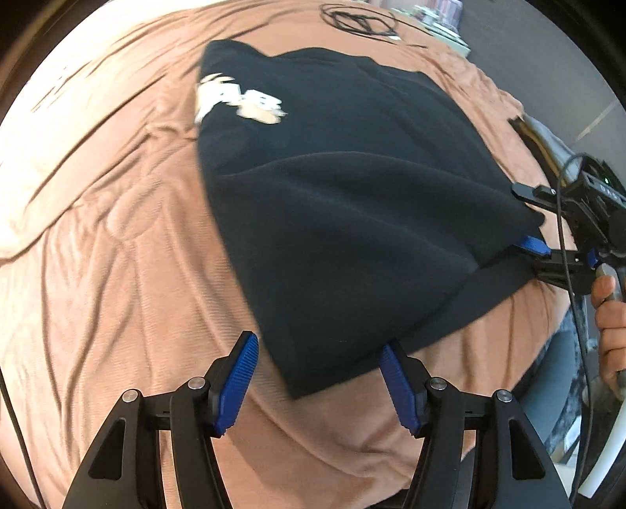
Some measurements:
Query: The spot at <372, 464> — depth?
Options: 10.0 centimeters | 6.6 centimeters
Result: 10.0 centimeters
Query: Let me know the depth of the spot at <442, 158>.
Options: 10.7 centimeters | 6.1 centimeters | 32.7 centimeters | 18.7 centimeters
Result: 18.7 centimeters
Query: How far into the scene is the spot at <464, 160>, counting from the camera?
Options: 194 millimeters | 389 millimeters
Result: 194 millimeters
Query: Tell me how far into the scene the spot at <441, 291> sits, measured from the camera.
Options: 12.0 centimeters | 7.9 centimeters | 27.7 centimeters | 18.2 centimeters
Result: 12.0 centimeters
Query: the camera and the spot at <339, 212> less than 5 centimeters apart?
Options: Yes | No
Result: No
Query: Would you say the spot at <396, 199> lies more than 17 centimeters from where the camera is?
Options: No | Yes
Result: No
